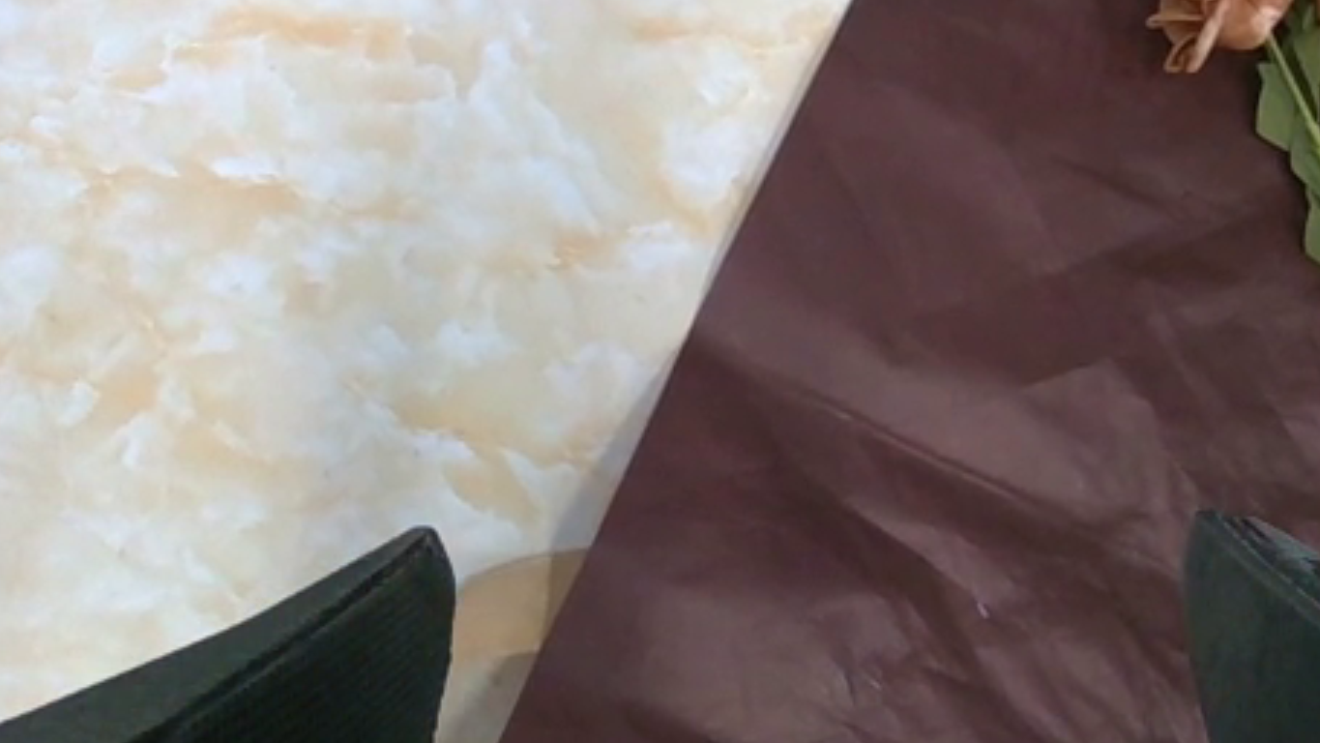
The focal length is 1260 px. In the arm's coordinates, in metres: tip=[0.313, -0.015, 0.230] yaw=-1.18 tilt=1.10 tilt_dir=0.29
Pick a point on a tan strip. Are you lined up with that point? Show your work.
Tan strip: pixel (488, 616)
Where the gripper would land, going straight down: (678, 620)
Error right in the picture: about -0.051 m
Error up in the picture: about 0.000 m
Picture right, in the arm's axes = (cos(yaw), sin(yaw)) = (cos(-1.18), sin(-1.18)) = (0.381, -0.925)
Picture up, in the arm's axes = (-sin(yaw), cos(yaw)) = (0.925, 0.381)
Move = error right * picture right + error up * picture up = -0.051 * (0.381, -0.925) + 0.000 * (0.925, 0.381) = (-0.019, 0.047) m
New position = tip + move = (0.313, -0.015) + (-0.019, 0.047) = (0.294, 0.032) m
Distance to move = sqrt((-0.019)^2 + 0.047^2) = 0.051 m
Lined up (within 0.02 m)? 0.051 >= 0.02, so no
